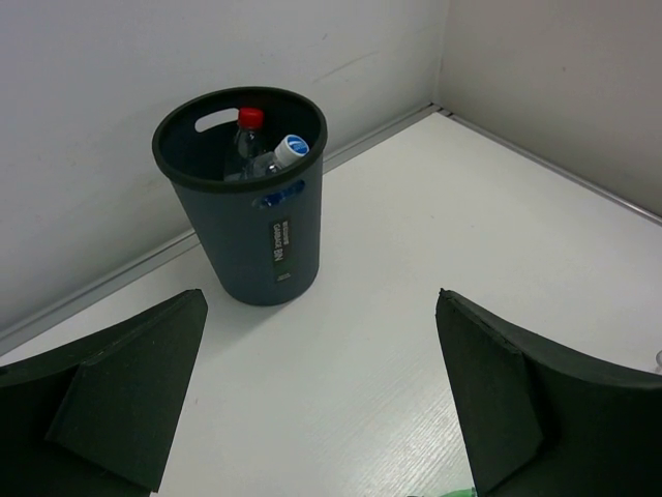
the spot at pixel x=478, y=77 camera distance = 90.3 cm
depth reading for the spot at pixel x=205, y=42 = 57.4 cm
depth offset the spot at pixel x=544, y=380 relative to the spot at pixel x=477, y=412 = -3.5 cm
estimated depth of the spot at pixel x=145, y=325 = 10.6 cm
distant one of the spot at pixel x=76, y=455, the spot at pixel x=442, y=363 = the spot at pixel x=442, y=363
